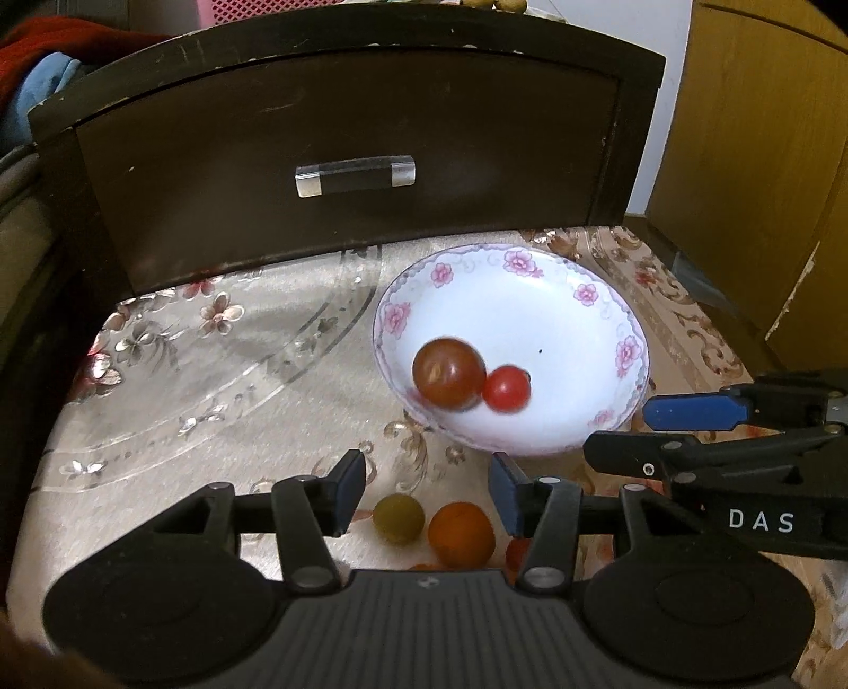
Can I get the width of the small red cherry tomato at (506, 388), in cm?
2.7 cm
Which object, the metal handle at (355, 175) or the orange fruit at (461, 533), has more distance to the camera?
the metal handle
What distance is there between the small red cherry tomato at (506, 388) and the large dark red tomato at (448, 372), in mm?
34 mm
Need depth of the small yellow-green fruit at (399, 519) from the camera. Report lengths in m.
0.182 m
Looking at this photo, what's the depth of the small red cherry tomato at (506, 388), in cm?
21.6 cm
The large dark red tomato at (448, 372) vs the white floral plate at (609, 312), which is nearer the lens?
the large dark red tomato
